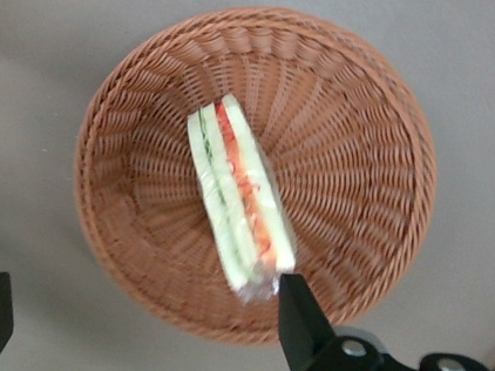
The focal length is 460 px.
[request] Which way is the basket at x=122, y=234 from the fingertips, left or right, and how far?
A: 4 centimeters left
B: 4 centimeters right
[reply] A
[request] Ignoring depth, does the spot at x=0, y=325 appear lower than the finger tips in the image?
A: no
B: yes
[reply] B
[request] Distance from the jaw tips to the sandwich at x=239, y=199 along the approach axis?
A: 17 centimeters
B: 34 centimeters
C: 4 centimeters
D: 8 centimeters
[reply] A
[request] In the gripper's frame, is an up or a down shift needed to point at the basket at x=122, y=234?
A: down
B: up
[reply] A
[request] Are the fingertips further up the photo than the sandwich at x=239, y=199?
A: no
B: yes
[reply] A
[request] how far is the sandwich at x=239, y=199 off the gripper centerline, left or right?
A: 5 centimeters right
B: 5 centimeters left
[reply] A
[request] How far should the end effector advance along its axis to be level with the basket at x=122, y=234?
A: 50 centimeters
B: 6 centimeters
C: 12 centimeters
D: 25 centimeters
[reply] D
